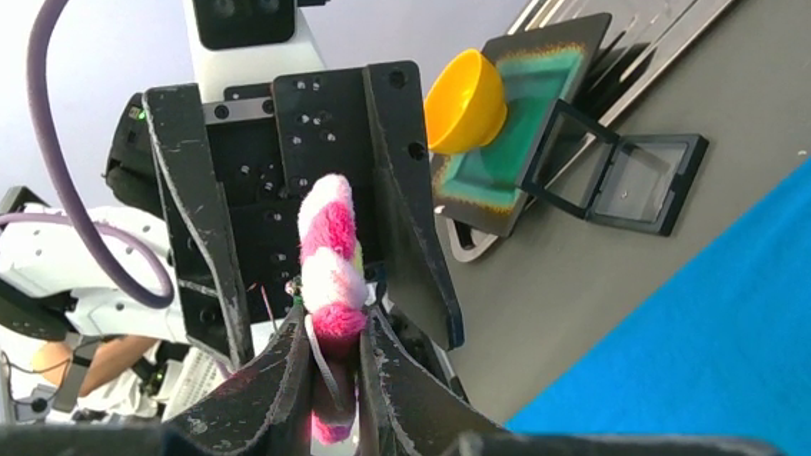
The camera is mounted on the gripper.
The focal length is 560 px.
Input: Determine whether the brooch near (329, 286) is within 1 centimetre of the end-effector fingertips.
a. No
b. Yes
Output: a.
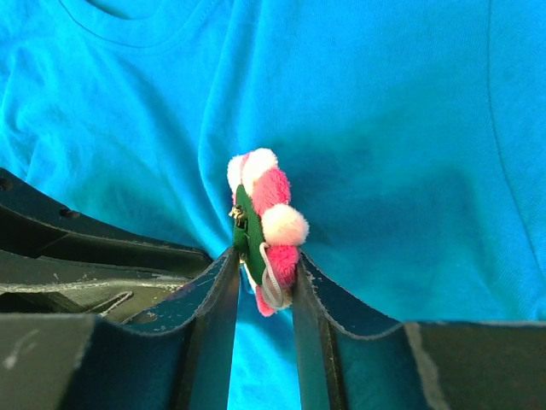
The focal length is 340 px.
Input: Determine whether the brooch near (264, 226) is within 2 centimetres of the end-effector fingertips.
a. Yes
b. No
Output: b.
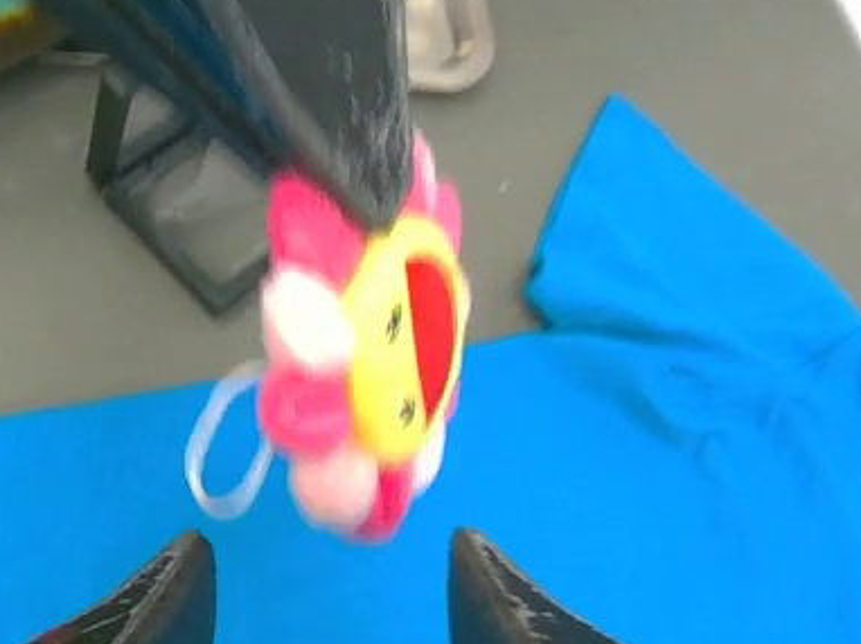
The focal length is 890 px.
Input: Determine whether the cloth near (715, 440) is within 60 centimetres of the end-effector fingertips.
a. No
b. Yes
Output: b.
